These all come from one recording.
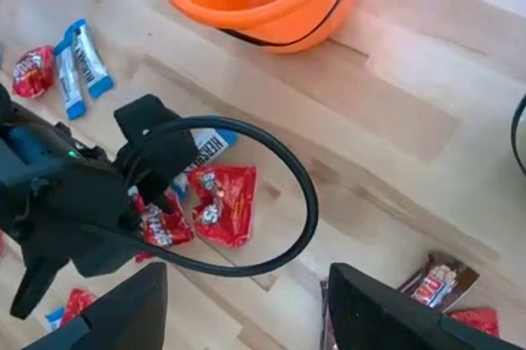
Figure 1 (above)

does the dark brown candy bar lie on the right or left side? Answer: right
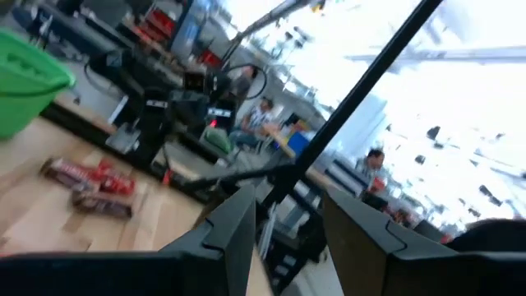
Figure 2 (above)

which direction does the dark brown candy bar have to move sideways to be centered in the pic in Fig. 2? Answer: right
